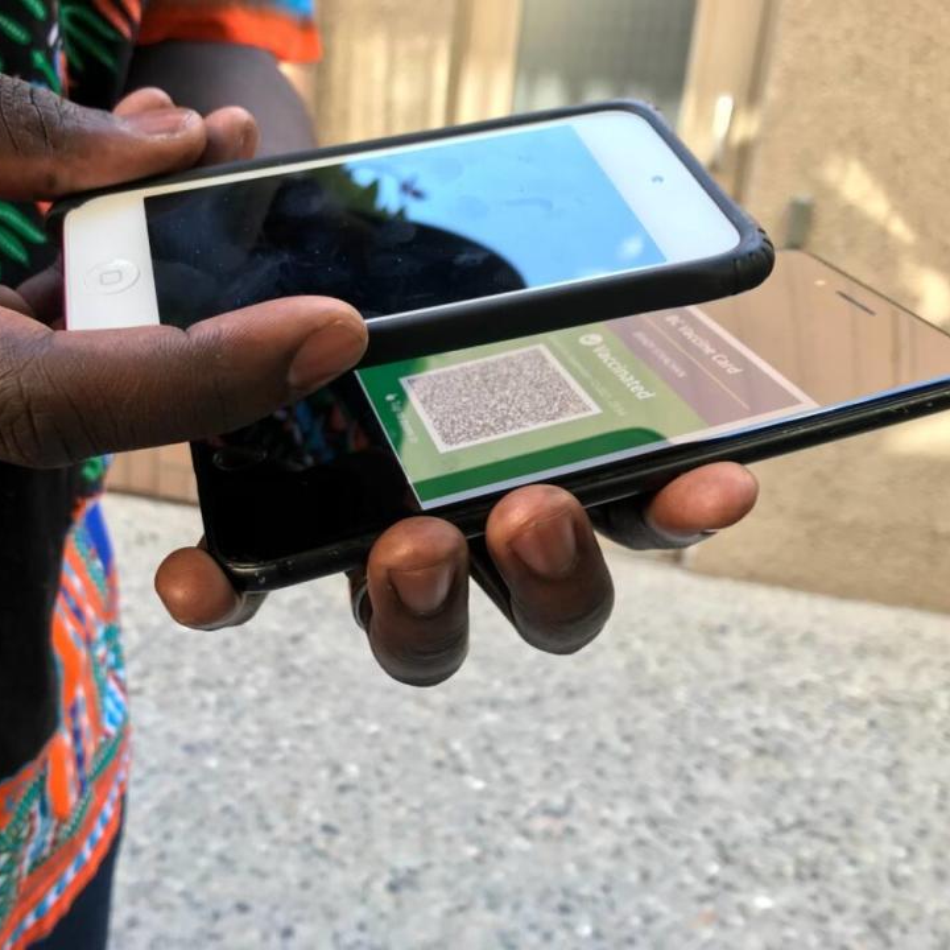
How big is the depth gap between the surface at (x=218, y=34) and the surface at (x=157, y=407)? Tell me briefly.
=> Looks like 4.8 inches.
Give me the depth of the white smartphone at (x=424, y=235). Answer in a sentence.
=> The white smartphone at (x=424, y=235) sits about 11.6 inches away.
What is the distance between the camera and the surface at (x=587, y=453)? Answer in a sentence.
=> The surface at (x=587, y=453) sits about 12.1 inches away.
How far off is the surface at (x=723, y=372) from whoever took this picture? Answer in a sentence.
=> It's roughly 12.8 inches from the lens.
